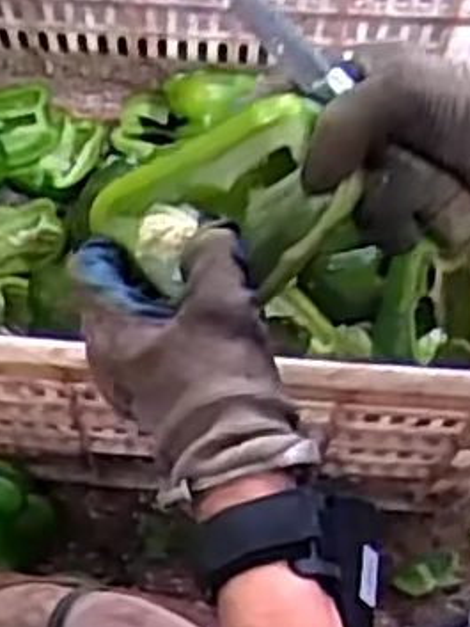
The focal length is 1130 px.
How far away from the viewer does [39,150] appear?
953 mm

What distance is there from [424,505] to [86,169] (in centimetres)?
38.7

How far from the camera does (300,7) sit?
0.862 meters

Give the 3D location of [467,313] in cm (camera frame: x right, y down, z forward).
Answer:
(16.9, 0.0, 84.8)

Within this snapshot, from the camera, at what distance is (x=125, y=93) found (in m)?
0.960

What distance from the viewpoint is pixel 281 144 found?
50.1cm

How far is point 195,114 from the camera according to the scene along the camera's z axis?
88.6cm

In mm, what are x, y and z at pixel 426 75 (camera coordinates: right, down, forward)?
(79, -99, 478)

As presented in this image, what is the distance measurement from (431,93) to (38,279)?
41.8 cm

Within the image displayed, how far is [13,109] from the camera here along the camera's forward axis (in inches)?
37.68

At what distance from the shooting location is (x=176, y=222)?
492mm

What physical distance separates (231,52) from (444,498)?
388 millimetres

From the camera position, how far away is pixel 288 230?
51.1 centimetres

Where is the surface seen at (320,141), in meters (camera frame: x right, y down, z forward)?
(0.036, -0.074, 0.488)

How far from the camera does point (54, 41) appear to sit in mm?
909

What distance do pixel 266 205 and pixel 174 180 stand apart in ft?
0.141
